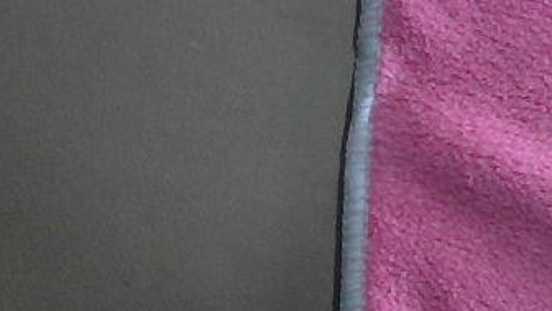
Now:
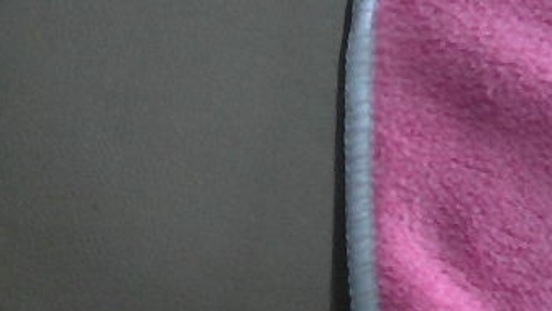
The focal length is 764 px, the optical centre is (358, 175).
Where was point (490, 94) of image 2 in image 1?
[471, 183]
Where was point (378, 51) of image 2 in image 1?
[374, 142]
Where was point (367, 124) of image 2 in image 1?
[362, 206]
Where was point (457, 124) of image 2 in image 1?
[441, 209]
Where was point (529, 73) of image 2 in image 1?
[505, 165]
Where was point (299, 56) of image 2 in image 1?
[306, 148]
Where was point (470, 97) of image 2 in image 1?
[453, 185]
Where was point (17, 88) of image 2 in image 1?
[61, 173]
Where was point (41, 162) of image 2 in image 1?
[80, 238]
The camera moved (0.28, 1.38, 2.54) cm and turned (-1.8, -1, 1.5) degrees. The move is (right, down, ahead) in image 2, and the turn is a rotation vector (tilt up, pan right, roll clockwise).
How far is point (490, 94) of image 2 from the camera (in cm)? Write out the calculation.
Same point in image 1: (471, 183)
Lens distortion: small
Without the rotation = (471, 183) rotated by (1.8, 1, -1.5) degrees = (485, 156)
Shift in y = 156 - 94 = 62 px
Pixels from centre = 156 - 175 = -19 px
Depth = (focal length · move down - pixels from centre · move ahead) / shift = (764 · 1.38 - (-19) · 2.54) / 62 = (1054.32 - (-48.26)) / 62 = 1102.58 / 62 = 17.8 cm
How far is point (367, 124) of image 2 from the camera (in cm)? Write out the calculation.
Same point in image 1: (362, 206)
Lens distortion: small
Without the rotation = (362, 206) rotated by (1.8, 1, -1.5) degrees = (376, 182)
Shift in y = 182 - 124 = 58 px
Pixels from centre = 182 - 175 = 7 px
Depth = (focal length · move down - pixels from centre · move ahead) / shift = (764 · 1.38 - 7 · 2.54) / 58 = (1054.32 - 17.78) / 58 = 1036.54 / 58 = 17.9 cm
